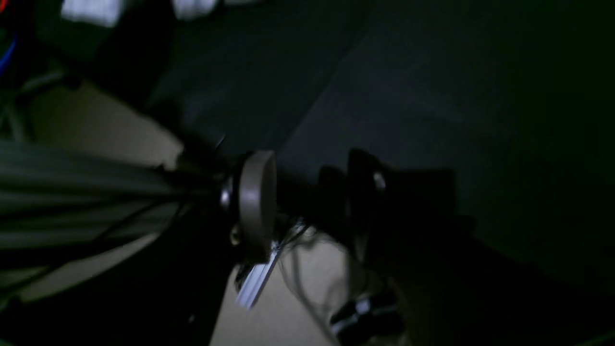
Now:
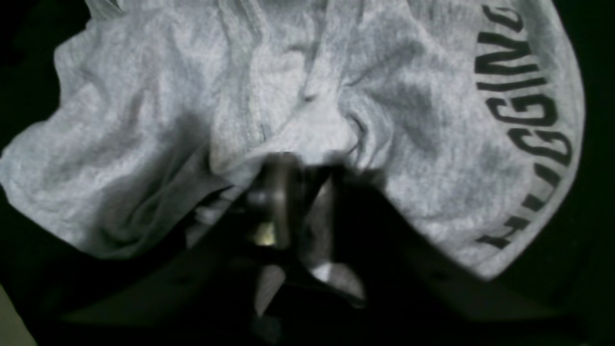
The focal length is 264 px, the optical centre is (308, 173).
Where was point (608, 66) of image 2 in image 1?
out of view
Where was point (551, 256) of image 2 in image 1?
out of view
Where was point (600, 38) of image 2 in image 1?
out of view
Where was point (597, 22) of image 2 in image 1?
out of view
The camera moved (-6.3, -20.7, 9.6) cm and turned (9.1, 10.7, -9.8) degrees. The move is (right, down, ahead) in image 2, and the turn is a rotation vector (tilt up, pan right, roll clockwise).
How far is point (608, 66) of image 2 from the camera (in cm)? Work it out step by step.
In image 1: out of view, so can't triangulate
Depth ≈ 16.3 cm
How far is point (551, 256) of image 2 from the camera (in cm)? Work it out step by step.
In image 1: out of view, so can't triangulate
Depth ≈ 13.8 cm
